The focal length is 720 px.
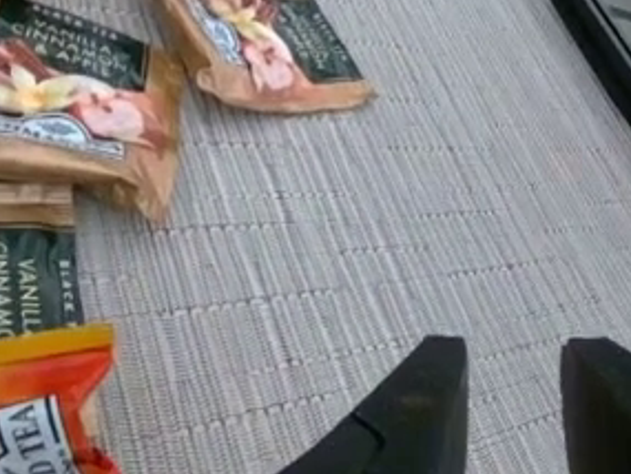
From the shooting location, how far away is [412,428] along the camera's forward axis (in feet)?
0.233

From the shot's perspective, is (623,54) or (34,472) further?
(623,54)

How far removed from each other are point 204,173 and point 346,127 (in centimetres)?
6.3

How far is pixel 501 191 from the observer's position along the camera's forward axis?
0.921 ft

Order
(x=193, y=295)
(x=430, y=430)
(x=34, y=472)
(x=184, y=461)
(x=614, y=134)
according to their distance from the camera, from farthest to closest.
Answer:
(x=614, y=134), (x=193, y=295), (x=184, y=461), (x=34, y=472), (x=430, y=430)

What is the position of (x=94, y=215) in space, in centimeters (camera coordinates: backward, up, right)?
(-19.9, 0.6, -5.6)

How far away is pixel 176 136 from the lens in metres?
0.225

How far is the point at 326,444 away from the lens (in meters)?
0.069

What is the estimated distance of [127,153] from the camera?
205 mm

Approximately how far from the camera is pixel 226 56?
9.55 inches

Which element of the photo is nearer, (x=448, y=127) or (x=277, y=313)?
(x=277, y=313)

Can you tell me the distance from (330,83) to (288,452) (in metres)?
0.141

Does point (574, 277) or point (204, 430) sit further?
point (574, 277)

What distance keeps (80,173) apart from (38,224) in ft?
0.054

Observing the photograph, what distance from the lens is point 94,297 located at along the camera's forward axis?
0.186m

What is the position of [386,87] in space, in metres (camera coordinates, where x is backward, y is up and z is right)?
(-0.287, 0.060, 0.029)

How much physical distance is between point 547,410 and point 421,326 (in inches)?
1.99

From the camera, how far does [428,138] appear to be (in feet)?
0.918

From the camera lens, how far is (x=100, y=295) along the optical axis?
0.613ft

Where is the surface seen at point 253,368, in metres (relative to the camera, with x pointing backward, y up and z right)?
(-0.192, -0.034, -0.015)

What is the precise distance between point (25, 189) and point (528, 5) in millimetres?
294

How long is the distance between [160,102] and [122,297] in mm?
68

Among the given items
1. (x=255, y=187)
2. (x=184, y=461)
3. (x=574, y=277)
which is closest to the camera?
(x=184, y=461)
